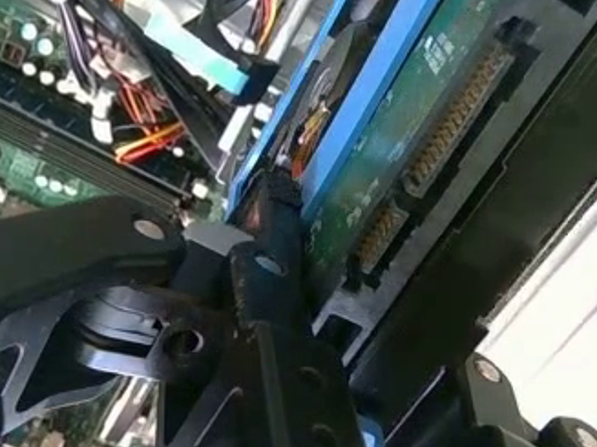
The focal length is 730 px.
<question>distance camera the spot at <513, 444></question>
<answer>around 9.5 cm</answer>
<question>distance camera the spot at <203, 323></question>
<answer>around 10.5 cm</answer>
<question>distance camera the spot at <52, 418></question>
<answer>around 44.7 cm</answer>
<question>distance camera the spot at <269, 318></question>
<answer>around 10.6 cm</answer>
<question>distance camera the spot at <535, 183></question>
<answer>around 10.9 cm</answer>
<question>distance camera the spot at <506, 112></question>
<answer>around 10.7 cm</answer>
